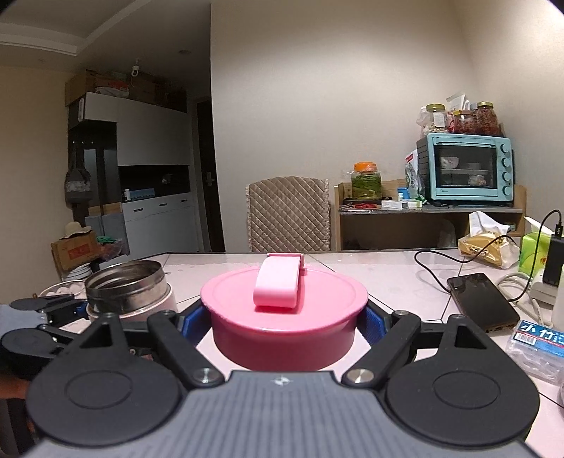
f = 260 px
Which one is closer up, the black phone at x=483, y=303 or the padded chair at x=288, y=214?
The black phone.
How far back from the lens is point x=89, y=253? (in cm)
171.5 cm.
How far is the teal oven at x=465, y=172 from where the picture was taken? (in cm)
89.4 cm.
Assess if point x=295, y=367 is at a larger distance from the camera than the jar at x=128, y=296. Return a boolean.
False
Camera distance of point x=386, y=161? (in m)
1.216 m.
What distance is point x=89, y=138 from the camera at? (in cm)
184.8 cm.
